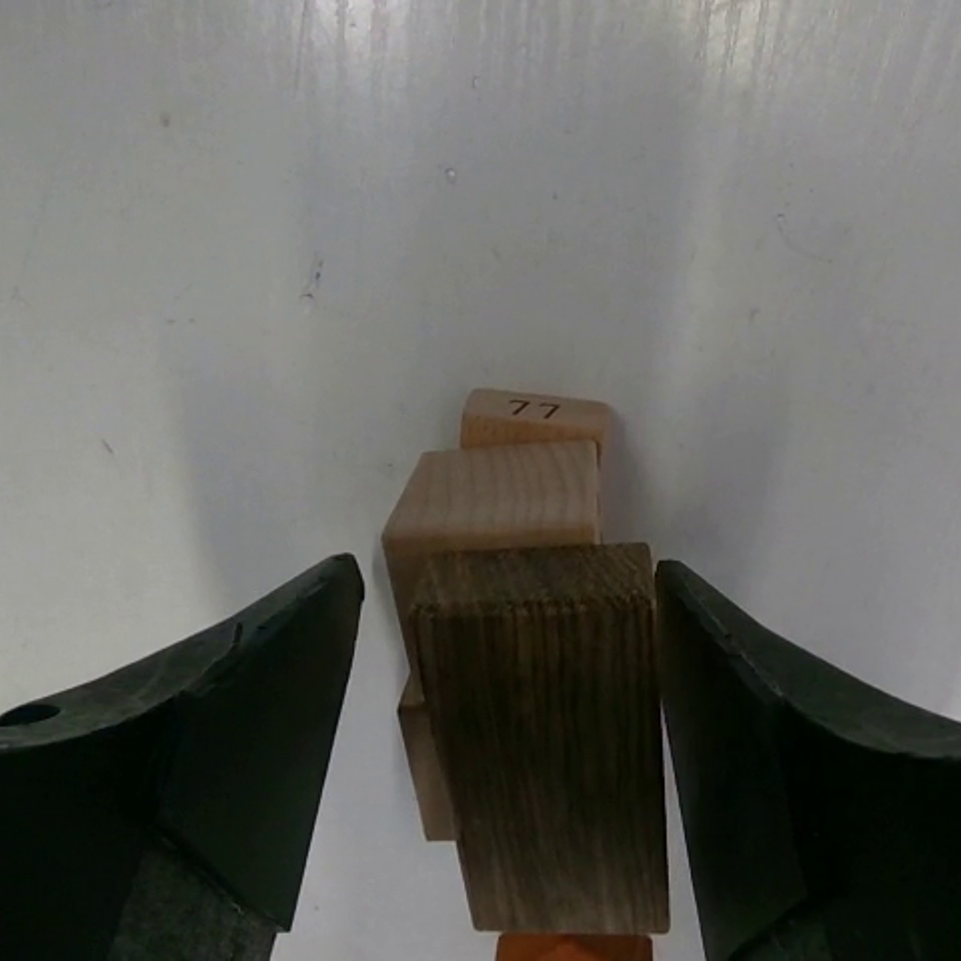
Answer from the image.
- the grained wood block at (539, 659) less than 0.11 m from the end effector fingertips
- Yep.
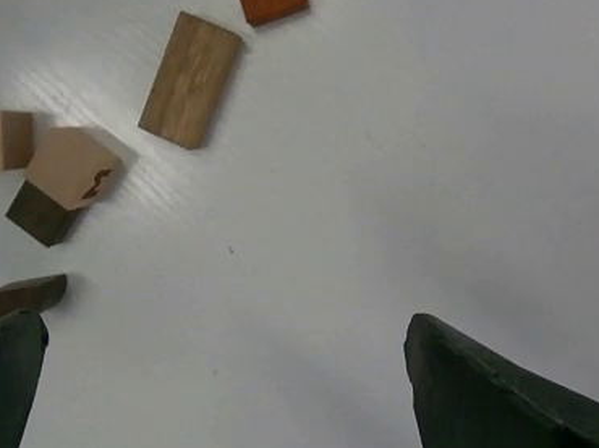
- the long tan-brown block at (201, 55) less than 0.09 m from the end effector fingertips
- Nope.
